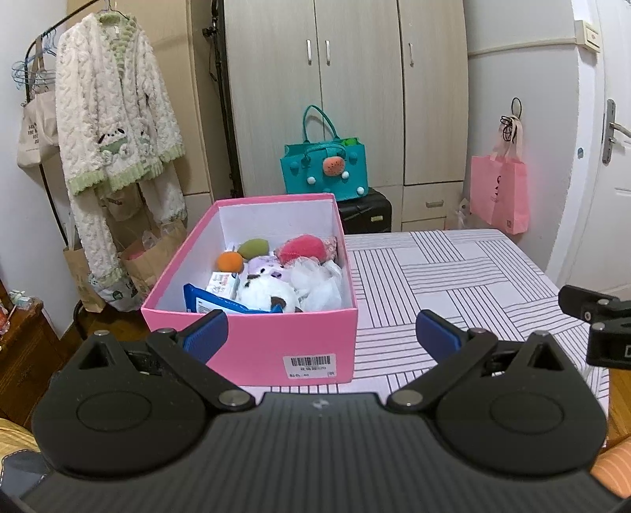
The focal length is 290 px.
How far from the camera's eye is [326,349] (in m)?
0.257

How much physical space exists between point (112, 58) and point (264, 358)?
1.017m

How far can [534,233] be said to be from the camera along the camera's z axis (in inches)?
33.68

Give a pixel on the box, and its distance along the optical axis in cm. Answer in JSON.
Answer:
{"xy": [252, 347], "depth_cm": 25.4}

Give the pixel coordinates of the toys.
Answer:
(275, 272)

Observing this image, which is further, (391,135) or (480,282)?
(391,135)

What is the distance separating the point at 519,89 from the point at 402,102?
19.76 inches

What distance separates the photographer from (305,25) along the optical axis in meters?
0.895

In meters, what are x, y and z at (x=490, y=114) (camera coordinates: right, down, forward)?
(0.739, -0.557, 1.018)

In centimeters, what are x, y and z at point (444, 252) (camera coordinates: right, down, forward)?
(23.3, 1.5, 51.1)

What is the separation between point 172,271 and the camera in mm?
310

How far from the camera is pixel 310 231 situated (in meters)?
0.510

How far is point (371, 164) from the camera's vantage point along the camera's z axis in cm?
120.8

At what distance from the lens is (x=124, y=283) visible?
1043 mm

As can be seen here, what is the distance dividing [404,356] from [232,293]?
0.815 feet

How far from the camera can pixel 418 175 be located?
1.263 m

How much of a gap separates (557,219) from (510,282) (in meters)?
0.579

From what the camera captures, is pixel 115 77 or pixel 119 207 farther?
pixel 119 207

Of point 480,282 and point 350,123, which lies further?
point 350,123
